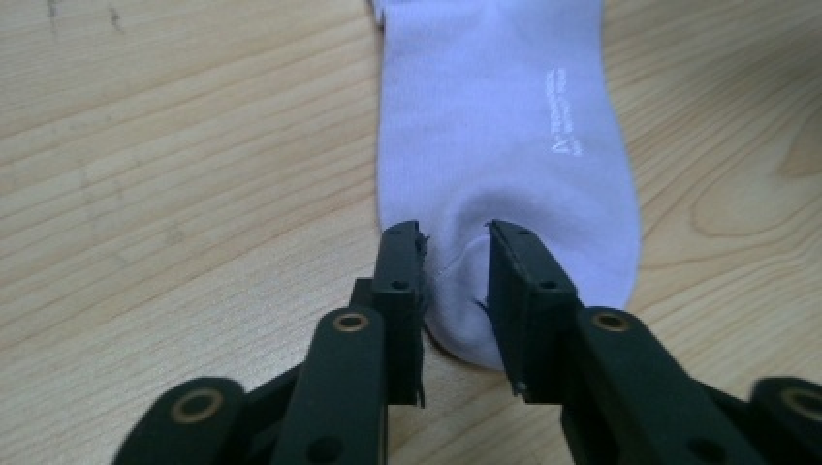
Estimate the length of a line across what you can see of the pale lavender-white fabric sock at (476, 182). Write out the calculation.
True size ≈ 8.0 cm
Endpoints: (378, 185), (630, 178)
Size in the image = √((630 - 378)² + (185 - 178)²) = 252 px
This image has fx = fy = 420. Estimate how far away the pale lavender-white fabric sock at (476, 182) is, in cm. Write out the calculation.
Depth = focal length × true size / size in the image = 420 × 8.0 / 252 = 13.3 cm
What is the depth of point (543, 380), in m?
0.072
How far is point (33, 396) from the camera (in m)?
0.104
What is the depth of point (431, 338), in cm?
10.4
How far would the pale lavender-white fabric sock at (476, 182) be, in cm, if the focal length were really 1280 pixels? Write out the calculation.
Depth = focal length × true size / size in the image = 1280 × 8.0 / 252 = 40.6 cm
